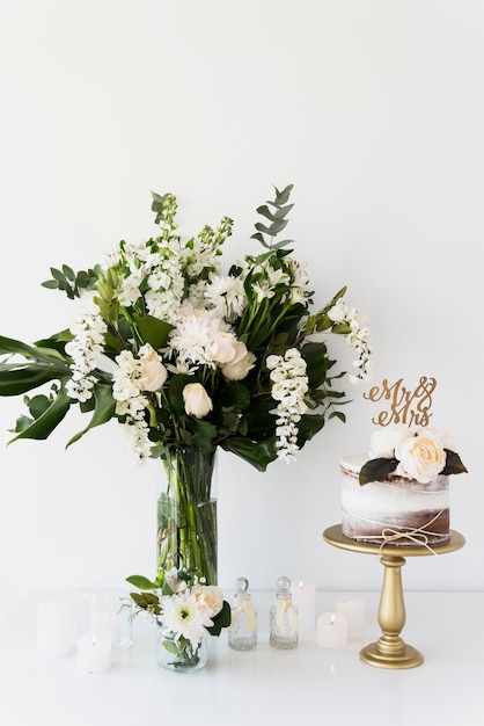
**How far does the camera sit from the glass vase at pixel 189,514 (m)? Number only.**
1.934

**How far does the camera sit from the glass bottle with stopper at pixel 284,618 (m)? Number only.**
1.949

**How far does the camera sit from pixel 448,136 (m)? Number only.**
2.197

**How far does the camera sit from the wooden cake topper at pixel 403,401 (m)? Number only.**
2.203

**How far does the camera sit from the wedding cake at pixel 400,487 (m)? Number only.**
1.843

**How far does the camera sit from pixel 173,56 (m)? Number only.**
2.196

